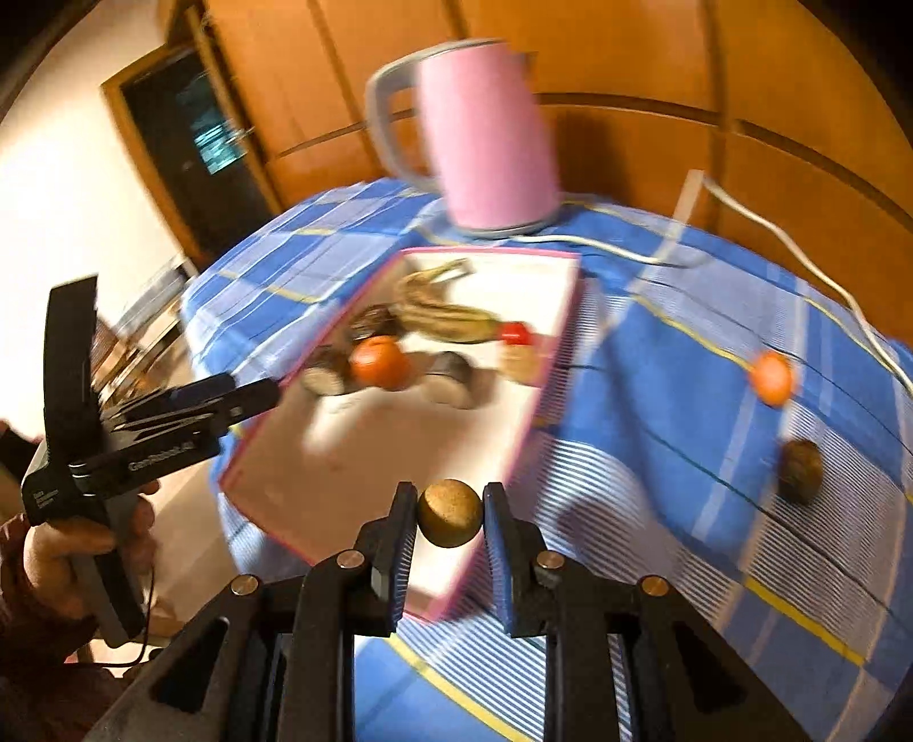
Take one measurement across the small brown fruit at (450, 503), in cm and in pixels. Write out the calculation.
Physical span: about 2.3 cm
Edges: (450, 479), (450, 548)
Apparent span = 548 - 479 = 69 px
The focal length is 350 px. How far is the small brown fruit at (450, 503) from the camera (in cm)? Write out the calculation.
Distance = focal length * physical span / apparent span = 350 * 2.3 / 69 = 11.7 cm
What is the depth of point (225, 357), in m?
0.375
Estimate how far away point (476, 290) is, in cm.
31.8
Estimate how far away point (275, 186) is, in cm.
151.8
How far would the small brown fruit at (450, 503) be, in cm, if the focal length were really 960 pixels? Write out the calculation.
Distance = focal length * physical span / apparent span = 960 * 2.3 / 69 = 32.0 cm
